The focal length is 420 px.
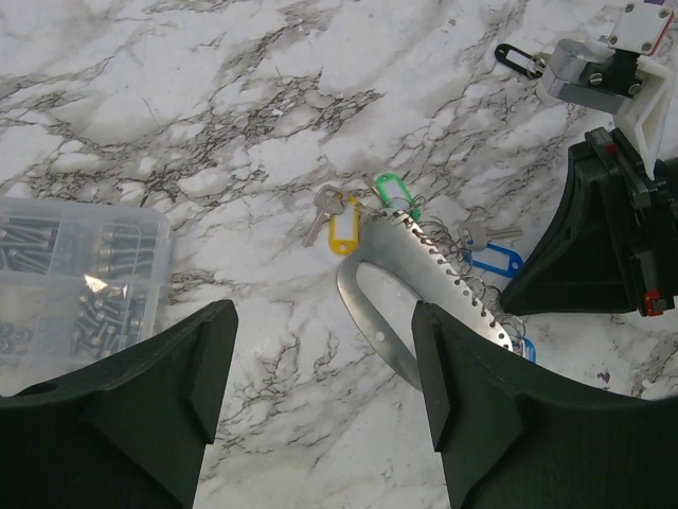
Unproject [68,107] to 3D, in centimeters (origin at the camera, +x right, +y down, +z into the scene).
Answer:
(-22.2, -12.3, 33.2)

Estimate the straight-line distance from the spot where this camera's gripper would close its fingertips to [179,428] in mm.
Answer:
63

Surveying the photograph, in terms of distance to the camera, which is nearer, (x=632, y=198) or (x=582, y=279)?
(x=632, y=198)

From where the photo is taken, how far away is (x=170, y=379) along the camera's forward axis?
0.311ft

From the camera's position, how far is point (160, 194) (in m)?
0.32

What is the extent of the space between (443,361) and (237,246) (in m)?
0.23

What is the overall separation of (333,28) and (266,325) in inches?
10.48

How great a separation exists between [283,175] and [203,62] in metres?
0.12

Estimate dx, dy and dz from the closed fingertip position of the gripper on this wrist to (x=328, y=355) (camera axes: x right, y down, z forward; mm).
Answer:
(-3, 50, 151)

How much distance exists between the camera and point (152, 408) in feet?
0.28

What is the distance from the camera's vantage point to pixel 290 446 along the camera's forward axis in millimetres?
284

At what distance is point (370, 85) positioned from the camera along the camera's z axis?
35.6cm

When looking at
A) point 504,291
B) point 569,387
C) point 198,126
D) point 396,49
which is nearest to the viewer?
point 569,387

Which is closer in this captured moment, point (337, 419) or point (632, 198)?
point (632, 198)

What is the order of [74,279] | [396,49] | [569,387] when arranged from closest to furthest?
[569,387] < [74,279] < [396,49]

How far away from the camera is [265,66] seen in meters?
0.35

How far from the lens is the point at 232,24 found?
361 millimetres

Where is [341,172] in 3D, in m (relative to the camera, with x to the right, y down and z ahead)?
(-0.001, -0.070, 0.335)

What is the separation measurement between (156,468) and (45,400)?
0.04 m

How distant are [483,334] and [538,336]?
43 mm

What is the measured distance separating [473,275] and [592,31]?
271 mm

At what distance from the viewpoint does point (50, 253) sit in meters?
0.27

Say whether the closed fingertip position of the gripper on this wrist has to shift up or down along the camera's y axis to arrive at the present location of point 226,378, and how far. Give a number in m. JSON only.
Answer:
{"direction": "down", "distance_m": 0.021}

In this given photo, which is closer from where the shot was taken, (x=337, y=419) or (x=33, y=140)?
(x=337, y=419)

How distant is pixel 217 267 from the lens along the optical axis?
0.31 m

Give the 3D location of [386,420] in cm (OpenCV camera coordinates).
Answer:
(3.1, 11.3, 29.2)

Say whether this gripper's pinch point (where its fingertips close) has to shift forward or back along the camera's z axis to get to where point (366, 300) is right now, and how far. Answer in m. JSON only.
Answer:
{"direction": "forward", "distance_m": 0.162}
